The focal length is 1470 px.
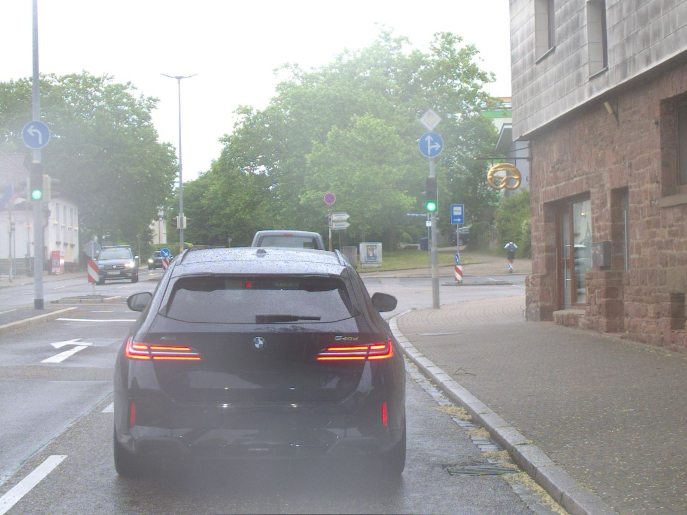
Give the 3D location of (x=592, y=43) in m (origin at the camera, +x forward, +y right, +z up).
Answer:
(21.39, 3.61, 3.08)

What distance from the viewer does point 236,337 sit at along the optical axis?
8630mm

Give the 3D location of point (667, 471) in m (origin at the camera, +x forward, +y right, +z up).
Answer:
(9.34, 2.05, -1.35)

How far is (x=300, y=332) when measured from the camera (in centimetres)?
867

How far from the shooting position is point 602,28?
20896 mm

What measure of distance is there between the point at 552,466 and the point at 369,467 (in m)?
1.66

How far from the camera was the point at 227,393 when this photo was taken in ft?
28.2

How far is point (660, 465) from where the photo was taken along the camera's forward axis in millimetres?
9619

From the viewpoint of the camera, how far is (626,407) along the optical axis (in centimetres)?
1276

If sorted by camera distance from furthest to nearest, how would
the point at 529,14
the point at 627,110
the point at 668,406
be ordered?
the point at 529,14, the point at 627,110, the point at 668,406

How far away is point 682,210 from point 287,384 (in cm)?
1059

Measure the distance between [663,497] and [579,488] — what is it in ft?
1.89

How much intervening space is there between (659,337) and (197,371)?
37.2ft

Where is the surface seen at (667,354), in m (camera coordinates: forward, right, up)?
(17.77, 3.89, -1.16)

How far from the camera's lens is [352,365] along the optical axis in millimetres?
8654

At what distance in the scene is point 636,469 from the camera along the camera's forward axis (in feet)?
31.1

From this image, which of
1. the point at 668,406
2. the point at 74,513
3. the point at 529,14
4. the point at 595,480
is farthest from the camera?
the point at 529,14

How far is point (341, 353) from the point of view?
342 inches

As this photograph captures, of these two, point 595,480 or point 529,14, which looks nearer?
point 595,480

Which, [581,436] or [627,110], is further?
[627,110]

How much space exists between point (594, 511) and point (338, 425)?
61.2 inches

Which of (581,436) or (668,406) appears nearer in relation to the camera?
(581,436)

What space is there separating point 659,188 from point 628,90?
1.69m
